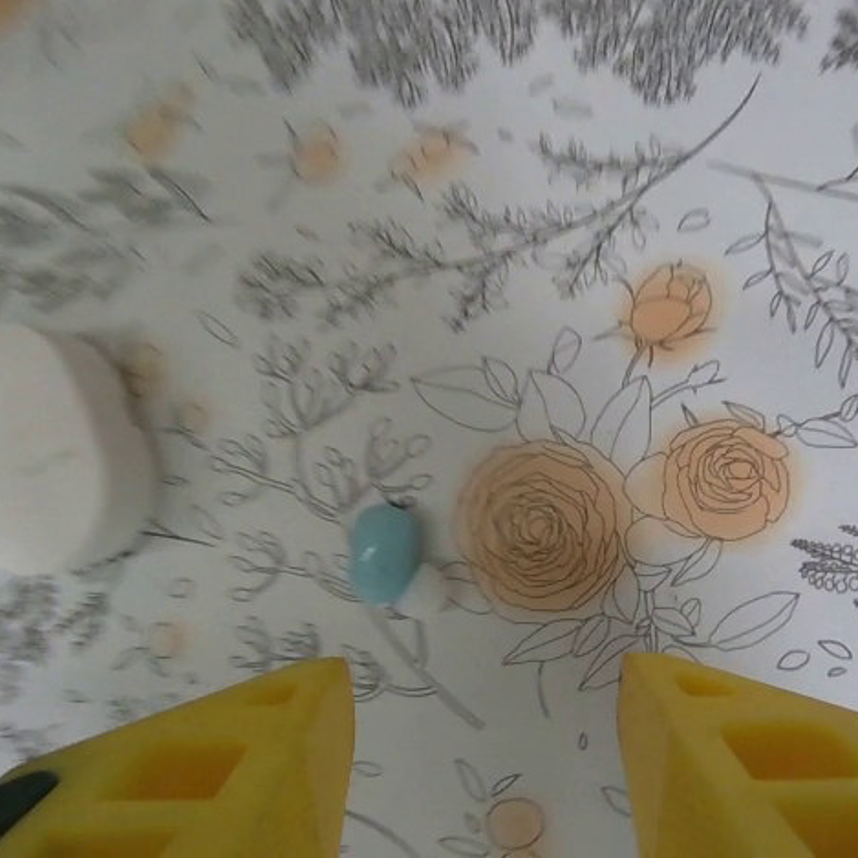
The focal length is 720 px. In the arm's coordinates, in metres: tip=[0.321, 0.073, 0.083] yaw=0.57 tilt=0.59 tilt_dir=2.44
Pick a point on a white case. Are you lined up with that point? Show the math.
White case: pixel (35, 447)
Spot straight below the gripper: (541, 614)
Offset right in the picture ≈ -0.107 m
Offset up in the picture ≈ 0.037 m
Picture right, in the arm's axes = (cos(yaw), sin(yaw)) = (cos(0.57), sin(0.57)) = (0.842, 0.540)
Picture up, in the arm's axes = (-sin(yaw), cos(yaw)) = (-0.540, 0.842)
Move = offset right · picture right + offset up · picture up = -0.107 · (0.842, 0.540) + 0.037 · (-0.540, 0.842) = (-0.110, -0.027) m
New position = tip + move = (0.321, 0.073) + (-0.110, -0.027) = (0.211, 0.046) m
Distance to move = √((-0.110)² + (-0.027)²) = 0.113 m
Lined up (within 0.02 m)? 0.113 ≥ 0.02, so no
